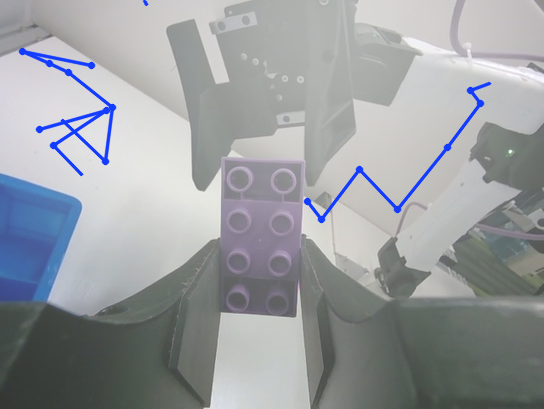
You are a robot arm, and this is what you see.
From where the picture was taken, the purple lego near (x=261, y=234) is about 12.5 cm away.
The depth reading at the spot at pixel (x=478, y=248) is 323.4 cm.
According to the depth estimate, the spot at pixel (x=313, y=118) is 21.0 cm from the camera.
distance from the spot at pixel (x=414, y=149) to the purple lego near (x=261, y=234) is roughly 74.9 cm
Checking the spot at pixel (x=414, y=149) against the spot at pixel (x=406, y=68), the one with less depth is the spot at pixel (x=406, y=68).
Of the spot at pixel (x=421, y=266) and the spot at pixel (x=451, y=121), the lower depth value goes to the spot at pixel (x=421, y=266).
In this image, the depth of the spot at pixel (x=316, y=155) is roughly 20.9 cm.
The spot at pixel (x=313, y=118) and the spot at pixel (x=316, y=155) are 2.4 cm apart.
